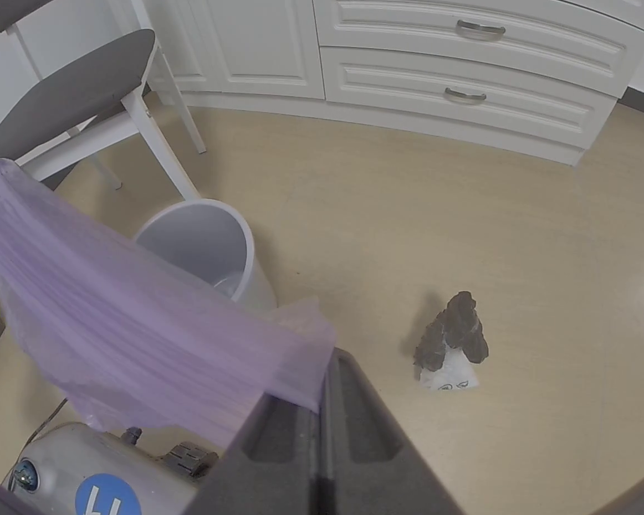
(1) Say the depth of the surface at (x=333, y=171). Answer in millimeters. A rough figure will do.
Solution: 756mm
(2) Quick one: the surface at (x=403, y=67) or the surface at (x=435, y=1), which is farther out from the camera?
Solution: the surface at (x=403, y=67)
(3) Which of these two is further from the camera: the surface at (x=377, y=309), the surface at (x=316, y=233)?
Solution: the surface at (x=316, y=233)
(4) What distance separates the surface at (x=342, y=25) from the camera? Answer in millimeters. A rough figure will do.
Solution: 555mm
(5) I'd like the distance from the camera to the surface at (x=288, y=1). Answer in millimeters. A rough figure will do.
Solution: 531mm
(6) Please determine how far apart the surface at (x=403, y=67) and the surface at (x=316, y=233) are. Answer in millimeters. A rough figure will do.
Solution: 477mm
